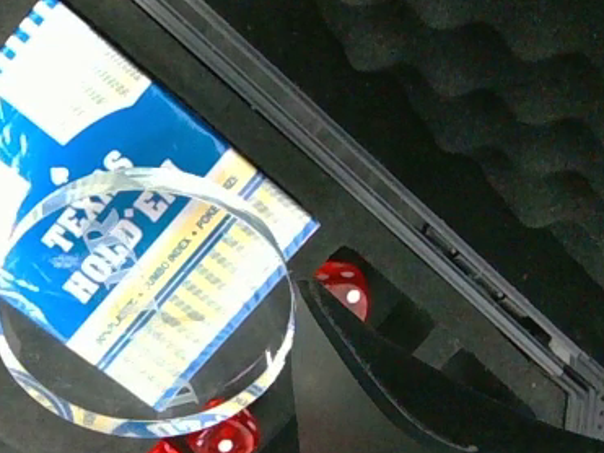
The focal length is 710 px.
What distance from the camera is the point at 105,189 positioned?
0.14 meters

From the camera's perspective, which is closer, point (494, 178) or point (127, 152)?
point (127, 152)

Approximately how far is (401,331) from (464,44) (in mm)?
94

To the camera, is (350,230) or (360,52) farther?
(350,230)

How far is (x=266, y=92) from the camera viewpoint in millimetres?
183

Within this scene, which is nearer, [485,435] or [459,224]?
[485,435]

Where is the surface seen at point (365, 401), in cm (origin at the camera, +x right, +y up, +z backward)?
(0.8, -2.2, -9.2)

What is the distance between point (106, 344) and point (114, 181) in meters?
0.04

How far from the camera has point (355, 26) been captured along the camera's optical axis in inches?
6.95

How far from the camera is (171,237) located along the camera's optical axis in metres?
0.15

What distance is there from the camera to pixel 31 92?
159 millimetres

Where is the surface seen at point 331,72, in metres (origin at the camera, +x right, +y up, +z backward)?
(0.007, 0.039, -0.183)

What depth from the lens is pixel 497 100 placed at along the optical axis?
0.18 meters

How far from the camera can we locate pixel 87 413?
0.15 meters

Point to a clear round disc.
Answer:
(145, 310)

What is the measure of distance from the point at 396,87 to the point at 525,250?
0.06m

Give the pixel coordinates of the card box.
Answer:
(82, 163)

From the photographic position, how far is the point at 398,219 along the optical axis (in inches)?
8.06
